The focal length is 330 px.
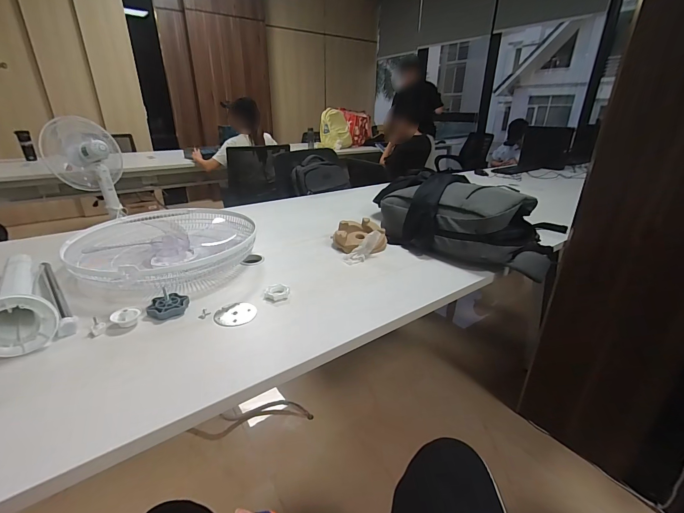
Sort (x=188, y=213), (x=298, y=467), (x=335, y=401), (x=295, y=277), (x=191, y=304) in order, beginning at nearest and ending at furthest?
(x=191, y=304) → (x=295, y=277) → (x=188, y=213) → (x=298, y=467) → (x=335, y=401)

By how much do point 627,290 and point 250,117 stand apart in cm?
239.1

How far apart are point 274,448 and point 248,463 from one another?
10.4cm

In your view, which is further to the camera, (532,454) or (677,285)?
(532,454)

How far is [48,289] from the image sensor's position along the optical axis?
722 mm

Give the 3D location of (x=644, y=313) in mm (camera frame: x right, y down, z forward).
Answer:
(956, 180, 1051)

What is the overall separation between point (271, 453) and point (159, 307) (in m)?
0.85

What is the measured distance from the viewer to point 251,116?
245.0 centimetres

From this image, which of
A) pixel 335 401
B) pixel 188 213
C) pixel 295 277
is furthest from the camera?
pixel 335 401

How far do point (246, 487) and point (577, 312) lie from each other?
1437mm

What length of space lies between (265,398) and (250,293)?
0.84 m

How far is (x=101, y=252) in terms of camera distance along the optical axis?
2.795ft

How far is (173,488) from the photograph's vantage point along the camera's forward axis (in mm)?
1074

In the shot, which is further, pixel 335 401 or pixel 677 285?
pixel 335 401

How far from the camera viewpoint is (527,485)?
115.7 centimetres

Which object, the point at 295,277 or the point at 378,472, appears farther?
the point at 378,472

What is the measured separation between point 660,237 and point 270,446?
1.40 m

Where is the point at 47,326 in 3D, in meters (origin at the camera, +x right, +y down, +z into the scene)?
(-0.511, 0.121, 0.577)

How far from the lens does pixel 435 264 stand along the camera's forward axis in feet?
2.96

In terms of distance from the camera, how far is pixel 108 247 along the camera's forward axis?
876 mm

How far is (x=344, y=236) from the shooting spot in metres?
0.98

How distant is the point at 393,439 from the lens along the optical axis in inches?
50.59

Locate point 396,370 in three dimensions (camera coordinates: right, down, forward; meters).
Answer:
(0.243, 0.509, 1.485)
